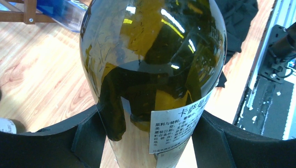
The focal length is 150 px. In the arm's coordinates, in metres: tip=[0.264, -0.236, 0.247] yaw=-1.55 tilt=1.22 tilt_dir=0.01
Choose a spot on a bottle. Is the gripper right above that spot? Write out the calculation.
Bottle: at (153, 52)
Spot straight below the gripper: (150, 104)
Offset right in the image ≈ -0.002 m
Offset up in the image ≈ -0.003 m
Image right, in the arm's axes = (cos(yaw), sin(yaw)) = (cos(-1.55), sin(-1.55)) = (0.021, -1.000)
Image up, in the arm's axes = (-sin(yaw), cos(yaw)) = (1.000, 0.021)
Move = offset right × image right + offset up × image up = -0.002 × (0.021, -1.000) + (-0.003) × (1.000, 0.021) = (-0.003, 0.002) m
Target = tip + move = (0.264, -0.236) + (-0.003, 0.002) = (0.261, -0.234) m
Distance to move = √((-0.003)² + 0.002²) = 0.004 m
Lined up (within 0.02 m)? 0.004 < 0.02, so yes
